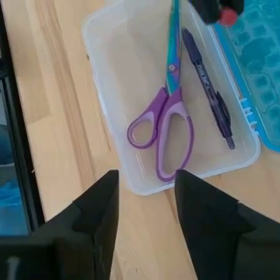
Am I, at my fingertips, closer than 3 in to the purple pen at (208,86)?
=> no
